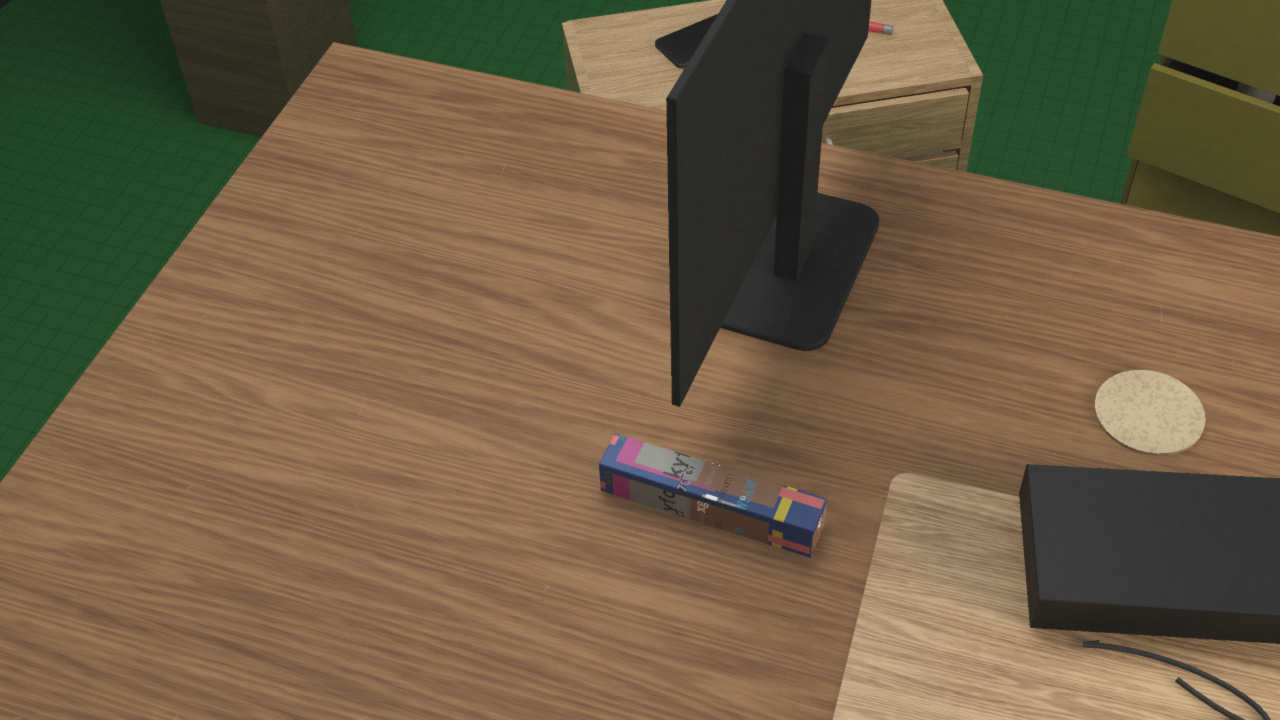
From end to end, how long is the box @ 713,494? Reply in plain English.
It measures roughly 21 centimetres.

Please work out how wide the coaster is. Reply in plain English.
About 10 centimetres.

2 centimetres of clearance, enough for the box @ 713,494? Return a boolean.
False

